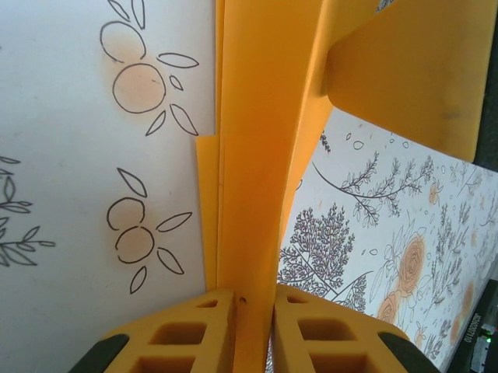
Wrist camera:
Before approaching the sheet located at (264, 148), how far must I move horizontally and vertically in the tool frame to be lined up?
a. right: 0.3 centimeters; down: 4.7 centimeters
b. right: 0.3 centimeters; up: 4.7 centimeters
b. right: 0.3 centimeters; up: 4.7 centimeters
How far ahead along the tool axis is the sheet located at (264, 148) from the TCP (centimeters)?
0.6 centimeters
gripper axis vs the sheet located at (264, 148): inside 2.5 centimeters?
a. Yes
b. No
b. No
